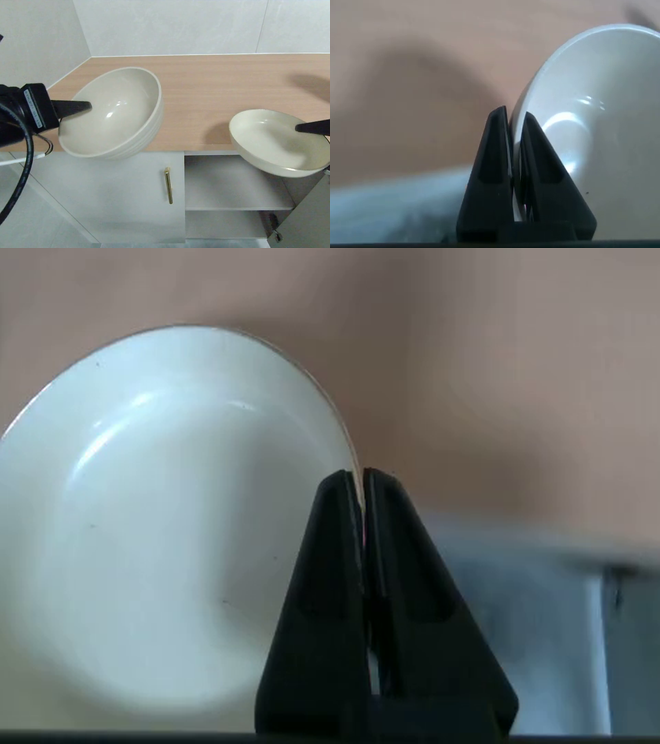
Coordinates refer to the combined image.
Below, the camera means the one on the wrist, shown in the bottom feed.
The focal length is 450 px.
Find the distance between the plate at (148,524) and the surface at (623,331). Reply in plain English.
Straight line: 18.0 centimetres.
Say the depth of the surface at (623,331). Reply in plain English.
About 15.5 centimetres from the camera.
Depth to the plate at (148,524), please. Reply in plain English.
Looks like 16.1 centimetres.
What's the distance to the surface at (1,540) from the camera position? Reply in plain English.
15.5 centimetres, roughly.
What's the range from the camera to the surface at (92,301)? Reply in plain English.
Maybe 23.8 centimetres.
the depth at the surface at (308,337)? Reply in plain English.
19.1 centimetres, roughly.
